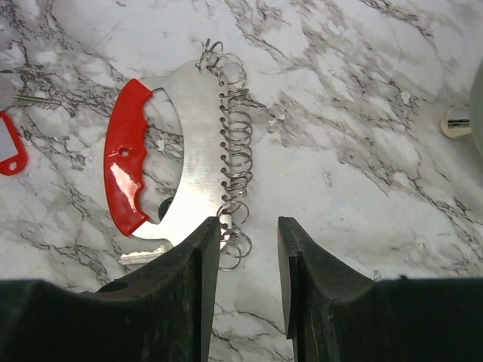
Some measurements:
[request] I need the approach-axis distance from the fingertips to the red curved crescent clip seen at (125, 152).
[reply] 8.8 cm
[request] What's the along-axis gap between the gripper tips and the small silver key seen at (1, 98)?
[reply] 11.8 cm
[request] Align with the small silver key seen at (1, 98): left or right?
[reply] left
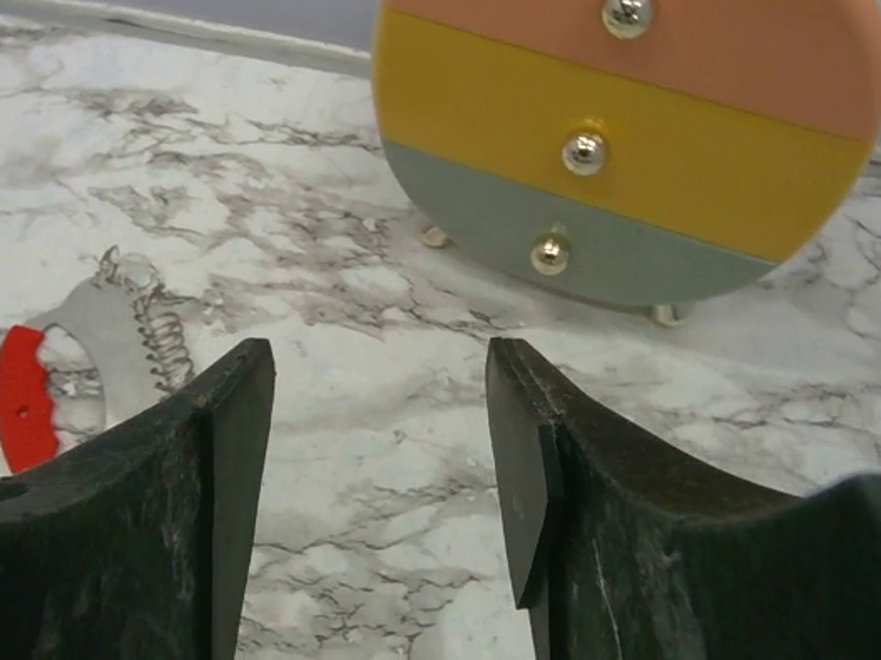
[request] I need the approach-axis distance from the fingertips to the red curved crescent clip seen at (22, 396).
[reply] 11.6 cm
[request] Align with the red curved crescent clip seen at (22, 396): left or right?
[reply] left
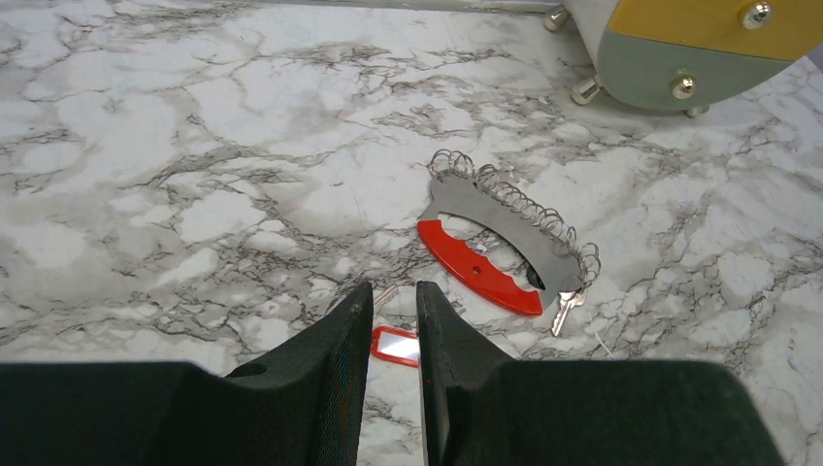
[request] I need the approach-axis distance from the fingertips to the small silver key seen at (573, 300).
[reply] 9.4 cm
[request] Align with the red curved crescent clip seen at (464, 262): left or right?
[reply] right
